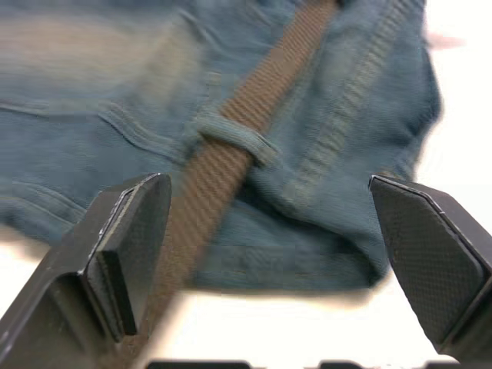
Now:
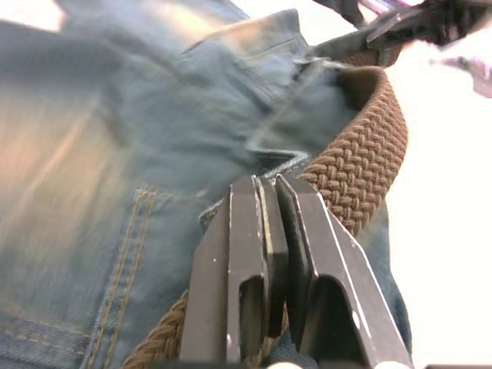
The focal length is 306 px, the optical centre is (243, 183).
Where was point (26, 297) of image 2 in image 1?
[177, 125]
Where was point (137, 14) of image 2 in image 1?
out of view
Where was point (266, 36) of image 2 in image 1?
out of view
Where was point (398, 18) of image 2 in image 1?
out of view
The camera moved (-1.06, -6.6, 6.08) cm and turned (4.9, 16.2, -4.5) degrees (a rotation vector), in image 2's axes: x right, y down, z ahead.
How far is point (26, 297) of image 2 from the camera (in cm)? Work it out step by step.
Match in image 1: (177, 125)
Lens distortion: small
With the camera's turn undone = (177, 125) rotated by (-4.9, -16.2, 4.5) degrees = (84, 138)
Shift in y = 138 - 297 = -159 px
Pixels from centre = 138 - 183 = -45 px
Depth = (focal length * move down - pixels from centre * move ahead) / shift = (306 * (-6.6) - (-45) * 6.08) / (-159) = (-2019.6 - (-273.6)) / (-159) = -1746 / (-159) = 11.0 cm
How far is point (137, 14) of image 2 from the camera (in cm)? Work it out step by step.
Match in image 1: out of view, so can't triangulate
Estimated depth ~ 26.0 cm
